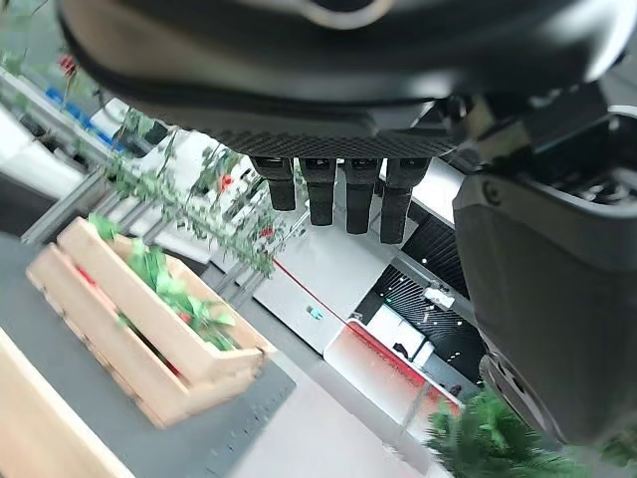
What's the depth of pixel (195, 417) in this frame?
[A] 359 millimetres
[B] 521 millimetres
[C] 170 millimetres
[D] 247 millimetres
Answer:
[B]
What's the range from the camera to pixel (289, 148)?
[A] 124 millimetres
[B] 84 millimetres
Answer:
[B]
Range to pixel (70, 238)?
[A] 555 millimetres
[B] 1831 millimetres
[C] 3327 millimetres
[D] 1008 millimetres
Answer:
[A]
Find the distance between pixel (615, 342) and the camera.
[A] 61 millimetres
[B] 221 millimetres
[C] 116 millimetres
Answer:
[A]
Pixel (477, 111) vs pixel (236, 147), which is nearer the lens?
[A] pixel (477, 111)
[B] pixel (236, 147)
Answer:
[A]
How far is pixel (37, 422) from me, looking through this camera?
[A] 97 millimetres
[B] 213 millimetres
Answer:
[B]
